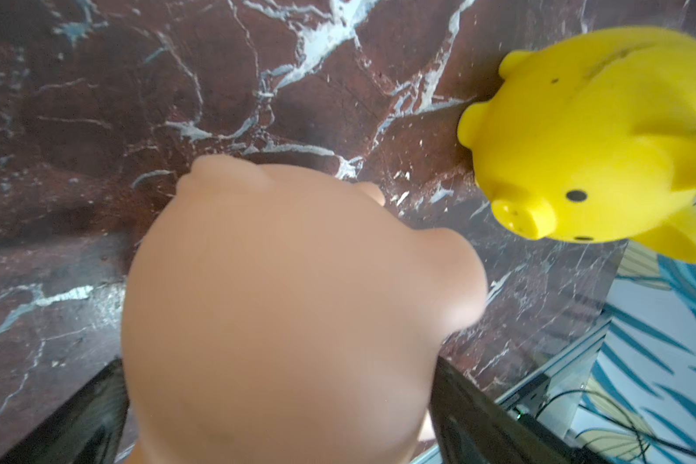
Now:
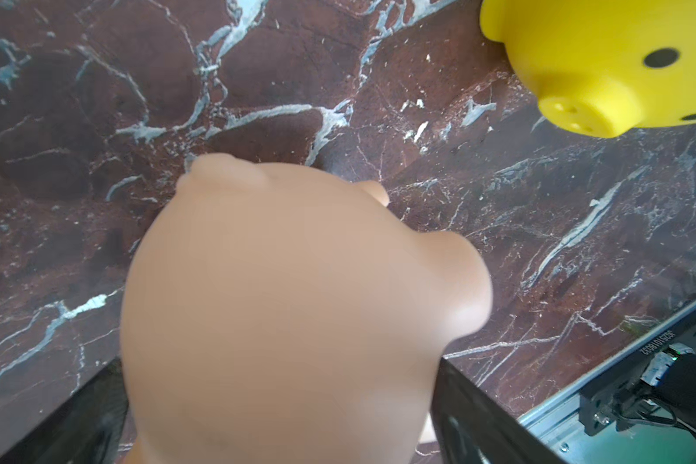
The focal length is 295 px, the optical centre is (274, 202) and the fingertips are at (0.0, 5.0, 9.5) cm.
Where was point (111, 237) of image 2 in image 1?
[122, 225]
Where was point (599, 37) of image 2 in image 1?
[542, 168]
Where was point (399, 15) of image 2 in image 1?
[410, 104]
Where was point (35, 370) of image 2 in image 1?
out of view
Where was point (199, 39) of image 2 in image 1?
[266, 67]
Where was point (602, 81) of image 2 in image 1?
[537, 198]
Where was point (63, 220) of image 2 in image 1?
[77, 195]
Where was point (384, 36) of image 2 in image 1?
[397, 116]
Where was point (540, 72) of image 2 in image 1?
[495, 178]
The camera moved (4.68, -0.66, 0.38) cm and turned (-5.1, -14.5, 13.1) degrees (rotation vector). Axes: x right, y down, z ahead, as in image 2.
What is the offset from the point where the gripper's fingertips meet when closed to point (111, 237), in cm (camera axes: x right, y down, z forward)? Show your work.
Match in image 1: (122, 225)
Lens distortion: small
Corrected for the turn = (122, 225) rotated by (5.1, 14.5, -13.1) degrees = (213, 221)
Shift in x = 213 - 111 = 102 px
Pixels from centre = 213 - 274 = -61 px
Depth = (focal length × move right - pixels from centre × move ahead) / shift = (295 × 4.68 - (-61) × 0.38) / 102 = (1380.6 - (-23.18)) / 102 = 1403.78 / 102 = 13.8 cm
Right of the camera = (x - centre x) × depth / focal length = (111 - 274) × 13.8 / 295 = -7.6 cm
Down from the camera = (y - centre y) × depth / focal length = (237 - 202) × 13.8 / 295 = 1.6 cm
From the fingertips = (right, down, depth) - fingertips = (-7.6, 1.6, 13.8) - (0.0, 5.0, 9.5) = (-7.6, -3.4, 4.3) cm
Would closing now pinch that exact spot? no
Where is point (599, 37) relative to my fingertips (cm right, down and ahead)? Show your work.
Match in image 1: (542, 168)
Lens distortion: small
Corrected for the turn = (542, 168) rotated by (5.1, 14.5, -13.1) degrees = (709, 30)
Shift in x = 709 - 599 = 110 px
Pixels from centre = 709 - 274 = 435 px
Depth = (focal length × move right - pixels from centre × move ahead) / shift = (295 × 4.68 - 435 × 0.38) / 110 = (1380.6 - 165.3) / 110 = 1215.3 / 110 = 11.0 cm
Right of the camera ≈ 12.2 cm
Down from the camera ≈ -5.8 cm
From the fingertips = (right, down, depth) - fingertips = (12.2, -5.8, 11.0) - (0.0, 5.0, 9.5) = (12.2, -10.8, 1.5) cm
Would closing now pinch that exact spot? no
